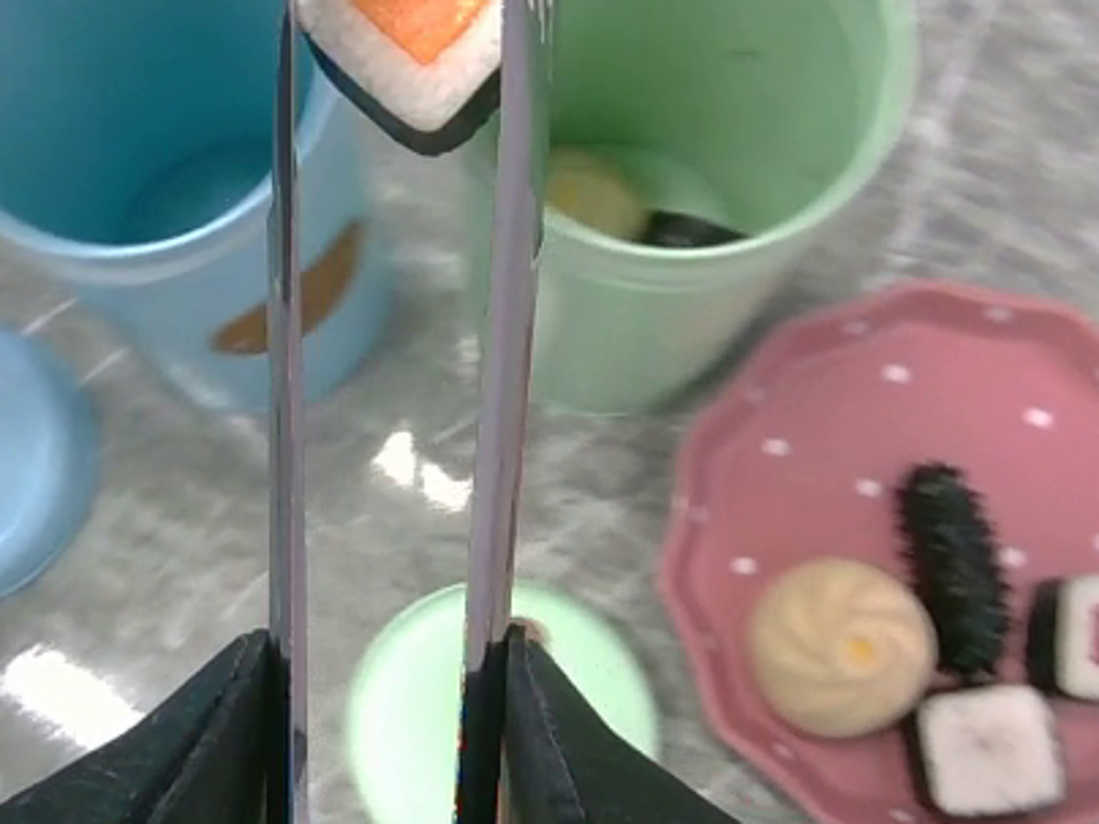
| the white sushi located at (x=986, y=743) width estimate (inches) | 1.7 |
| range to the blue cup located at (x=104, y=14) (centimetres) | 30.7 |
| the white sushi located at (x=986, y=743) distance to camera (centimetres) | 34.2 |
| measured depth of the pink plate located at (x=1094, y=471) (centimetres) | 37.4 |
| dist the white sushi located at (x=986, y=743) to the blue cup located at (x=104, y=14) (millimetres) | 351 |
